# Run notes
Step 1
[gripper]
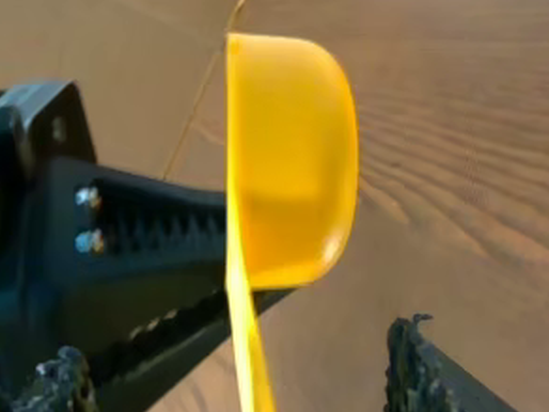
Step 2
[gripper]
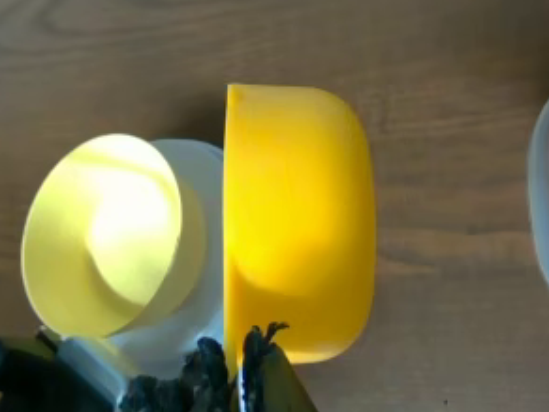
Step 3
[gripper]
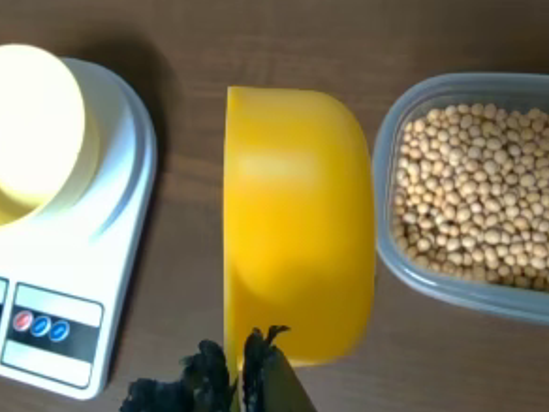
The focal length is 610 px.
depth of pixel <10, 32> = 0.471 m
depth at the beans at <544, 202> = 0.325 m
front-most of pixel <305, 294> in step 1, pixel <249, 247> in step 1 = Pixel <249, 247> in step 1
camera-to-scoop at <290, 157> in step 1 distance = 0.123 m
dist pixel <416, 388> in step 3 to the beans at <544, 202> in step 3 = 0.126 m
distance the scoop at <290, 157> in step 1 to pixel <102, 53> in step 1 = 0.752 m
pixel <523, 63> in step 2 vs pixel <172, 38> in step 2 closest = Pixel <523, 63> in step 2
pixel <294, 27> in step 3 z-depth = 0.428 m
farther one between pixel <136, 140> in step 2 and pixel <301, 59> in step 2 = Pixel <301, 59> in step 2
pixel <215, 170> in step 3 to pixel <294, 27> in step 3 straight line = 0.116 m
